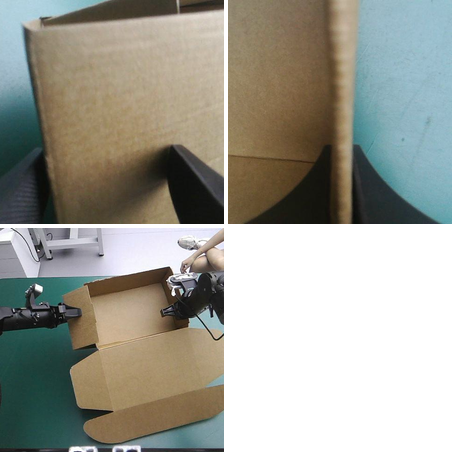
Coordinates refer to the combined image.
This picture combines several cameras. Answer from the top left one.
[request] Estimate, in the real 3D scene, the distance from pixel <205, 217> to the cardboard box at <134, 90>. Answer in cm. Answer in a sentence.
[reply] In the real scene, pixel <205, 217> and the cardboard box at <134, 90> are separated by 5.0 cm, point to point.
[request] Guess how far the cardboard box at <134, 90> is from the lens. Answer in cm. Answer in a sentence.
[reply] The cardboard box at <134, 90> appears at a camera distance of 10.1 cm.
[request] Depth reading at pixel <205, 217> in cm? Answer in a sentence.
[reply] Pixel <205, 217> sits 8.3 cm from the camera.
